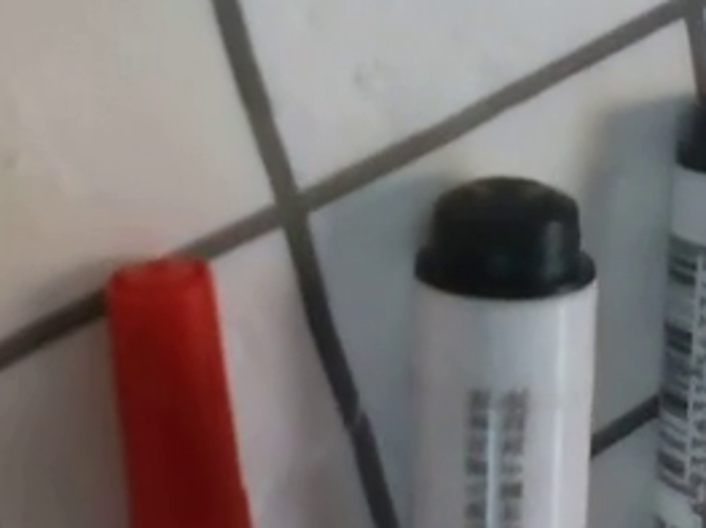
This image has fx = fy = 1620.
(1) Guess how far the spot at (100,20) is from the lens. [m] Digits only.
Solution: 0.117
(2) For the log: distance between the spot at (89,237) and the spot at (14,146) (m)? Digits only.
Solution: 0.009
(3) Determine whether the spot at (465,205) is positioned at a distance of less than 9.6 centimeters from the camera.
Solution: nope
